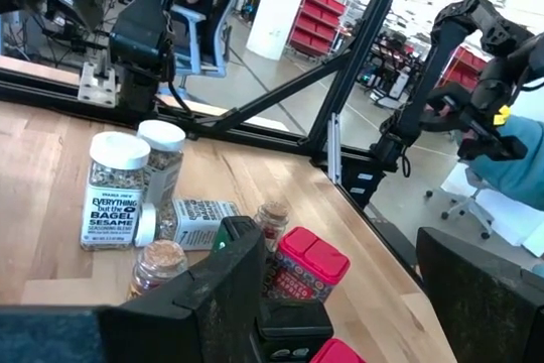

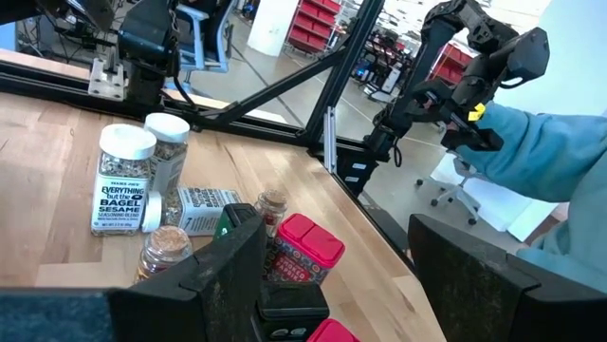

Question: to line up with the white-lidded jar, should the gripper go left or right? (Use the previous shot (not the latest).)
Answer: Left

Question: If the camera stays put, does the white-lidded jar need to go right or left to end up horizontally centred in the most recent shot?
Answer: Right

